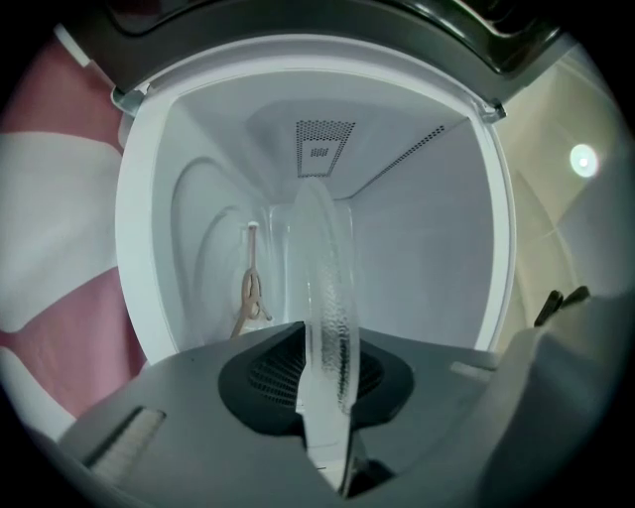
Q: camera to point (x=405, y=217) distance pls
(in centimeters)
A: Approximately 15 cm.
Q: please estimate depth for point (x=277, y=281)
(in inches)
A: Depth: 11 in.
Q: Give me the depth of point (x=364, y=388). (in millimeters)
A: Maybe 62 mm.
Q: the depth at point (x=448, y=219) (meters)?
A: The depth is 0.09 m.
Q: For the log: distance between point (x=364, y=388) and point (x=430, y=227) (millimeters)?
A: The distance is about 130 mm.
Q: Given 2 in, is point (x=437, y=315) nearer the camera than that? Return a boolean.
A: False
